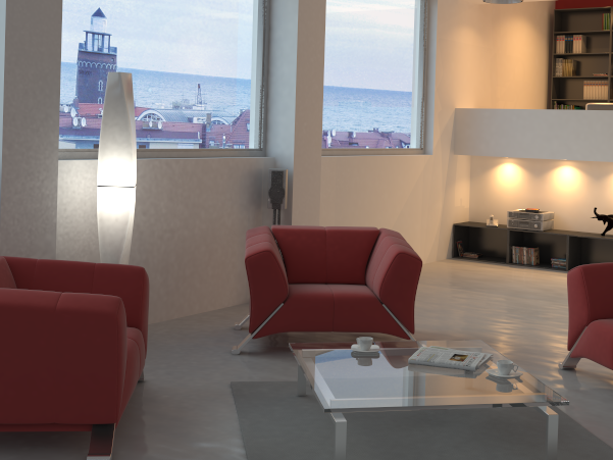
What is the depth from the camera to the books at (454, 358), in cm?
461.4
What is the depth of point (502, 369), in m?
4.337
